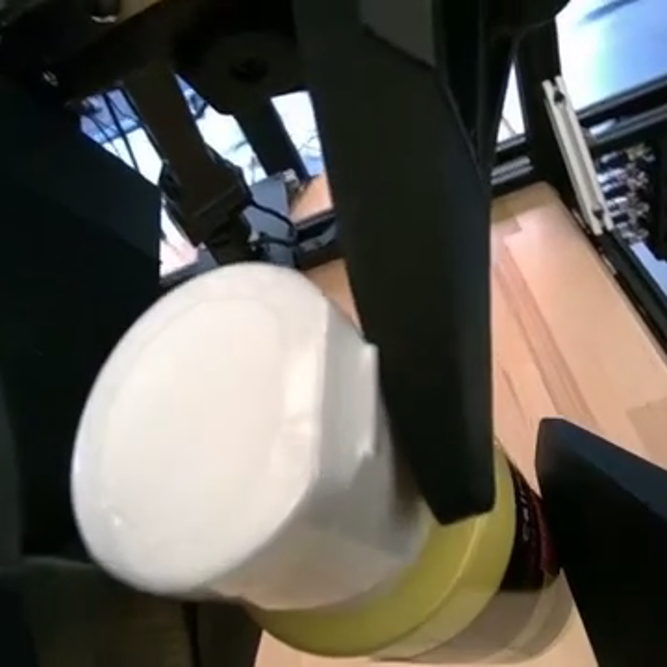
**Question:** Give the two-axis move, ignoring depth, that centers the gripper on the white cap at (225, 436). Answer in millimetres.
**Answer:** Left: 22mm and up: 29mm

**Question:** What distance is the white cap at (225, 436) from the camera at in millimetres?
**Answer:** Approximately 54mm

